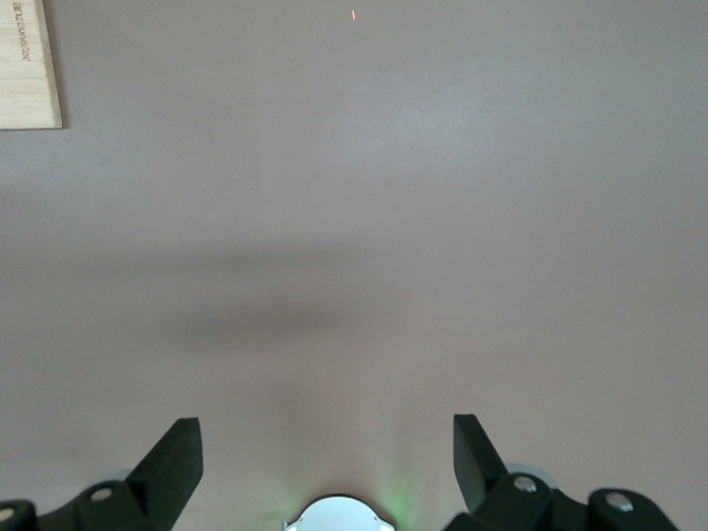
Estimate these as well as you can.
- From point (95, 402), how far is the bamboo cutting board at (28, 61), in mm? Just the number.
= 519
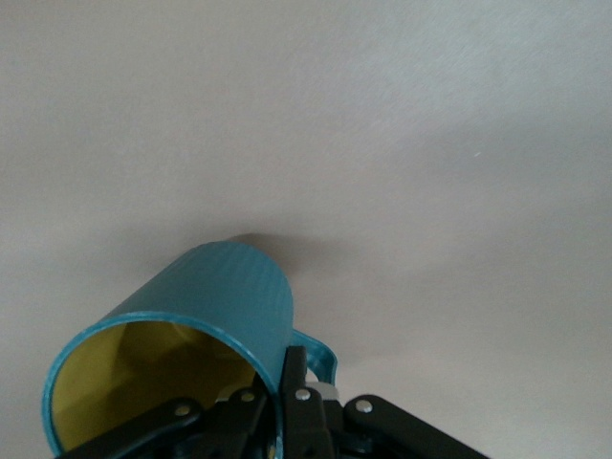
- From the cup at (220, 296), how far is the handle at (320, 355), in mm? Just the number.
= 86
